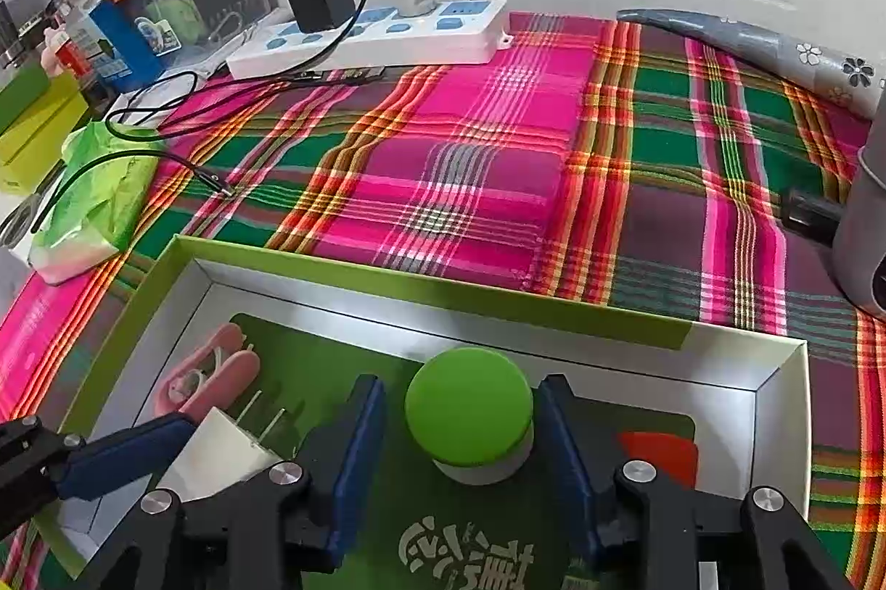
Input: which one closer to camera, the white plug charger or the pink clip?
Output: the white plug charger
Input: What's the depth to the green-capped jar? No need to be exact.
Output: 11 centimetres
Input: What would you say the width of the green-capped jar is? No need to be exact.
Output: 3 centimetres
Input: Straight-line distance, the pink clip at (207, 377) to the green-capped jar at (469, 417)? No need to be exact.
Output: 11 centimetres
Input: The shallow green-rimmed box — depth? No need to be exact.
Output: 14 centimetres
